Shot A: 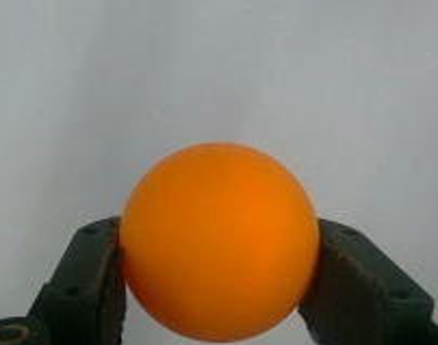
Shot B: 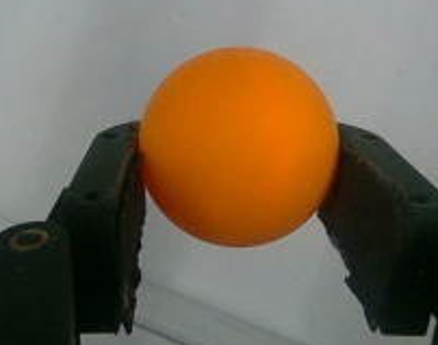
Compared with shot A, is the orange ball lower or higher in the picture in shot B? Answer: higher
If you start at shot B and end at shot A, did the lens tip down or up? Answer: up
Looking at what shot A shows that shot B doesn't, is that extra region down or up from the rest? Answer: up
